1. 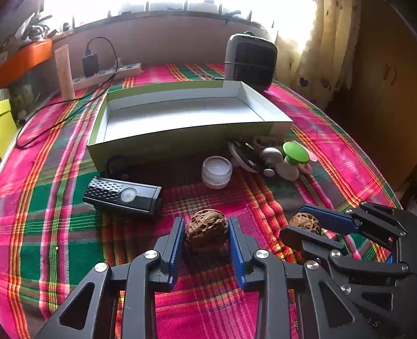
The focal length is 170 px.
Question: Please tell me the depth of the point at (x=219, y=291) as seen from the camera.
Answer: Approx. 9.5 centimeters.

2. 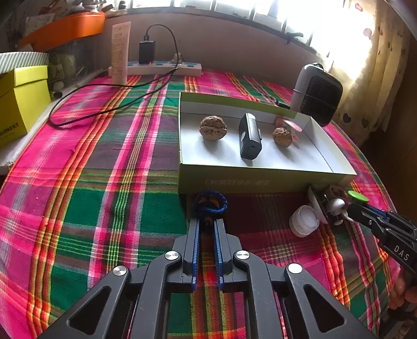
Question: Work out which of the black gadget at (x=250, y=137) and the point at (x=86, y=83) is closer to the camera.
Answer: The black gadget at (x=250, y=137).

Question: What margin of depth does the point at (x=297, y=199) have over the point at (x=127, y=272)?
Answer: Approx. 10.8 centimeters.

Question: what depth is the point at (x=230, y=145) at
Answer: Approx. 20.6 centimeters.

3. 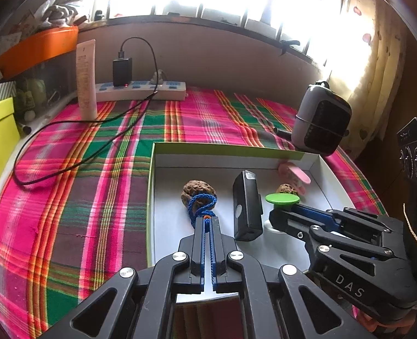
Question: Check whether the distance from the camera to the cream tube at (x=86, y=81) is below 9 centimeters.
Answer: No.

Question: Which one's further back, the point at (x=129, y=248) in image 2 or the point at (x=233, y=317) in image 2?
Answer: The point at (x=129, y=248) in image 2.

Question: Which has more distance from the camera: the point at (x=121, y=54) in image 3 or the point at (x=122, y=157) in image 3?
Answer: The point at (x=121, y=54) in image 3.

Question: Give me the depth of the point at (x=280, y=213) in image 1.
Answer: Approx. 14.3 centimeters.

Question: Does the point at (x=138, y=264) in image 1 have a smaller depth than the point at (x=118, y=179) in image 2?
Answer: Yes.

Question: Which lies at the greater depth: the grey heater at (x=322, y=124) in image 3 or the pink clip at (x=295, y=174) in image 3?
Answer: The grey heater.

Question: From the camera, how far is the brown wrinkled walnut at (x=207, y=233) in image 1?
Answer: Approx. 10.1 centimeters.

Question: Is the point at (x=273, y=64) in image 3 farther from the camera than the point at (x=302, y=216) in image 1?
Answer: Yes.

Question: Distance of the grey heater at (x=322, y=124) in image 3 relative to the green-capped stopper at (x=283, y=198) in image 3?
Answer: Approx. 20.8 centimeters.

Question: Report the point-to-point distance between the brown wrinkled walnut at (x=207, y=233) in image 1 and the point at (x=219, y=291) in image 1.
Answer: Approx. 4.6 centimeters.

